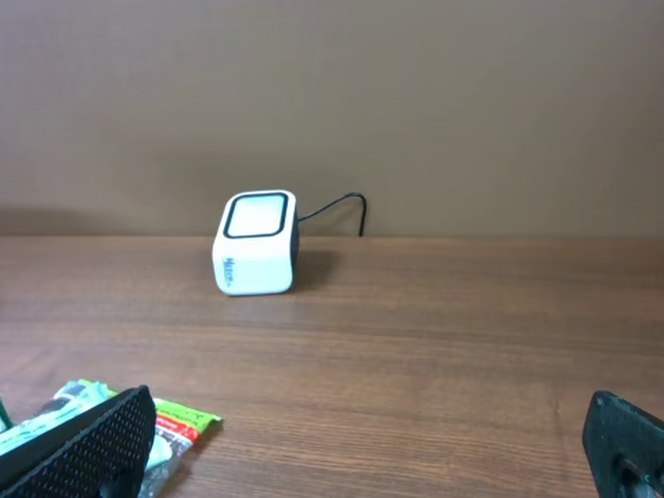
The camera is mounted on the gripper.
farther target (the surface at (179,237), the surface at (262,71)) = The surface at (179,237)
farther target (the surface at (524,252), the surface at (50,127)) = The surface at (50,127)
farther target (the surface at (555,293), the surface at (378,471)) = The surface at (555,293)
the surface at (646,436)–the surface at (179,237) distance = 71 cm
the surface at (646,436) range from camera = 7 cm
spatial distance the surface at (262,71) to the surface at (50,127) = 35 cm
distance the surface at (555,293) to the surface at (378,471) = 28 cm
